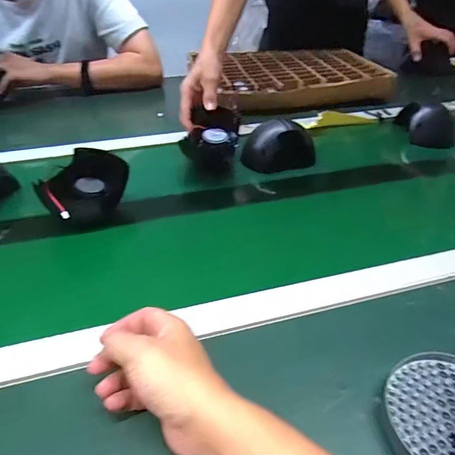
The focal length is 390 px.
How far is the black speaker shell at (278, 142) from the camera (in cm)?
66.1
